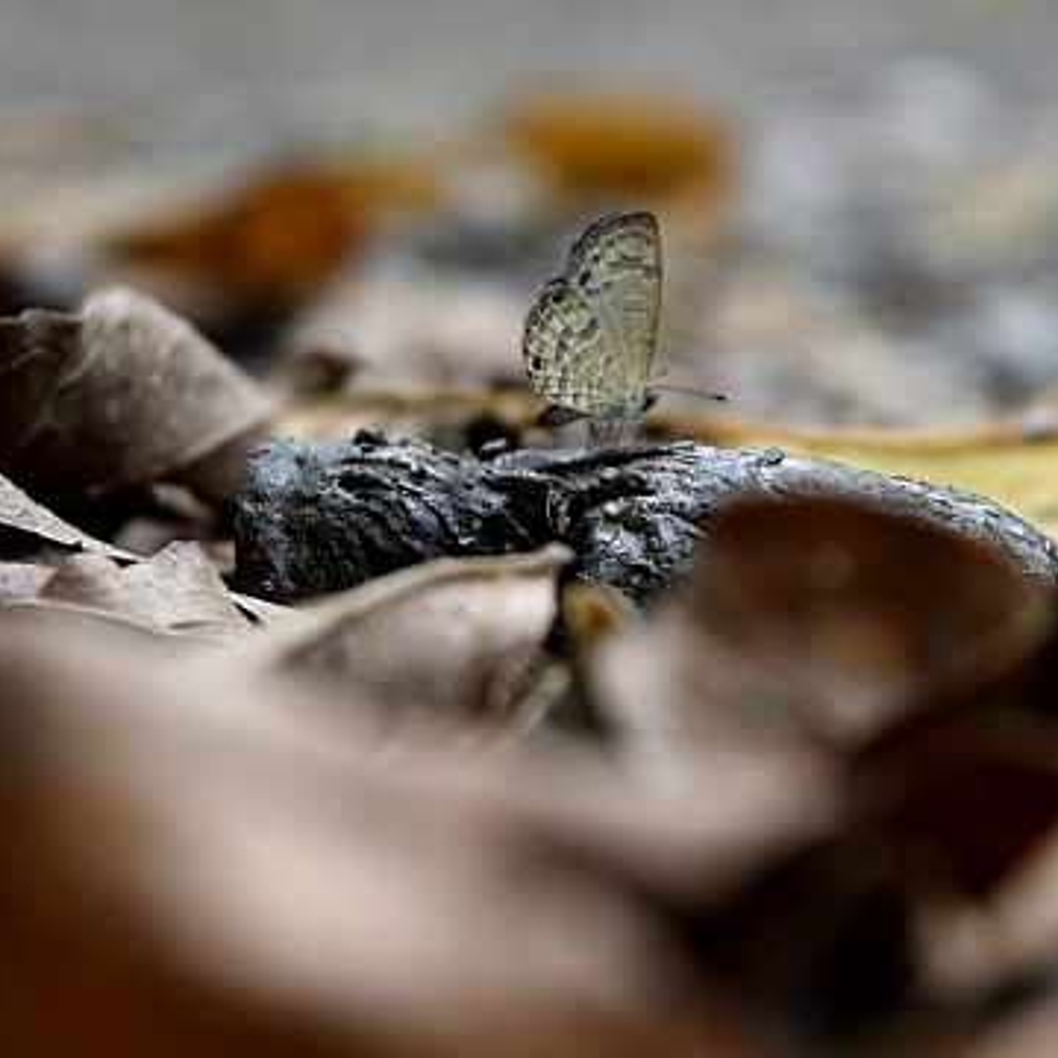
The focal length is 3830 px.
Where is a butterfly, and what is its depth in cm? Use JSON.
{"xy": [598, 330], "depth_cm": 27.9}
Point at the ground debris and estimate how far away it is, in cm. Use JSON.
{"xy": [559, 504], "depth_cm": 24.3}
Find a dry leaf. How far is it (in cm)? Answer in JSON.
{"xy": [1033, 465], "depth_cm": 31.0}
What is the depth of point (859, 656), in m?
0.200
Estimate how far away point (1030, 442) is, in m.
0.313
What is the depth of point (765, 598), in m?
0.200
